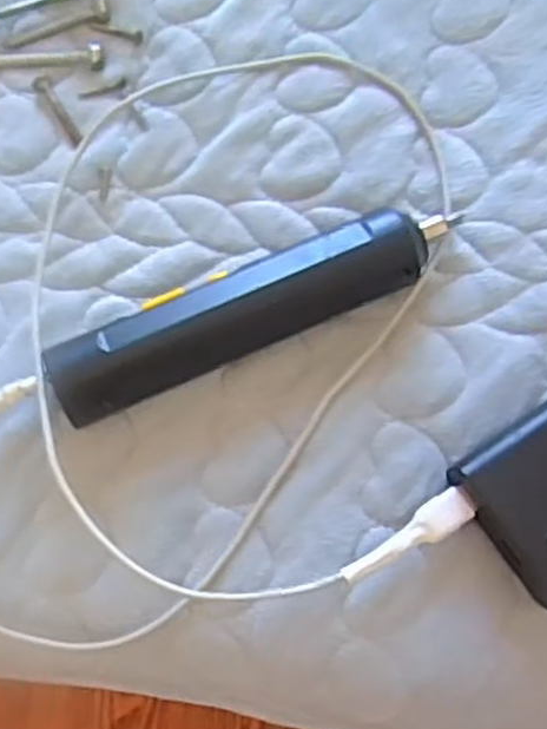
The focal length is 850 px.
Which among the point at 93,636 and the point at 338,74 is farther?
the point at 338,74

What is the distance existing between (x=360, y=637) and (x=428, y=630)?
1.08 inches

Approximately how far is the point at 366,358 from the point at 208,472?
83mm

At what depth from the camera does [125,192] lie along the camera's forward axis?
1.257 feet

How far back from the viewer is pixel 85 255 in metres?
0.375

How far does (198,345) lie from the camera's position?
1.117 ft

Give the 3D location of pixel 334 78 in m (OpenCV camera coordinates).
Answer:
(0.028, -0.132, 0.398)

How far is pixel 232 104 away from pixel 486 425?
0.599 ft

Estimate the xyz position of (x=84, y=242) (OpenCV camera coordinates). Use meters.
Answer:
(-0.085, -0.055, 0.376)

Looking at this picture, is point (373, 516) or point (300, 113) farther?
point (300, 113)

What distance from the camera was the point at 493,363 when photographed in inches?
14.48

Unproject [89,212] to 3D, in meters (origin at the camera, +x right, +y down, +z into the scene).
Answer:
(-0.083, -0.068, 0.380)

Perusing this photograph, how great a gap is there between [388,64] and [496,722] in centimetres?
28.9

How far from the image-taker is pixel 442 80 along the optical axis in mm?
401

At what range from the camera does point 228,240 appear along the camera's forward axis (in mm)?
380

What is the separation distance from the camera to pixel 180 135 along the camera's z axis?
15.37 inches

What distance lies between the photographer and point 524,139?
0.395m

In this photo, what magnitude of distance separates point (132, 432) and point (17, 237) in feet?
0.347

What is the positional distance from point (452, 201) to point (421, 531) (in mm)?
147

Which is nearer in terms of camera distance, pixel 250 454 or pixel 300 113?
pixel 250 454

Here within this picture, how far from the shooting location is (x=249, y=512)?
35.0 centimetres
